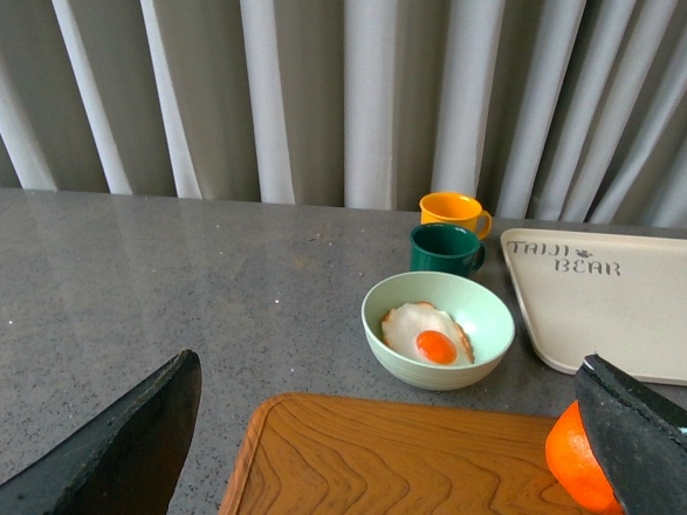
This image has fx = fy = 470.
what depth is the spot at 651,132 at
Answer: 60.6 centimeters
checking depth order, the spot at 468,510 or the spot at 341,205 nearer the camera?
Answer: the spot at 468,510
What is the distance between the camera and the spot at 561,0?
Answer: 53.5 centimeters
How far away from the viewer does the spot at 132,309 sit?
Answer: 49.3 centimeters
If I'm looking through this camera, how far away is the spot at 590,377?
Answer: 9.4 centimeters
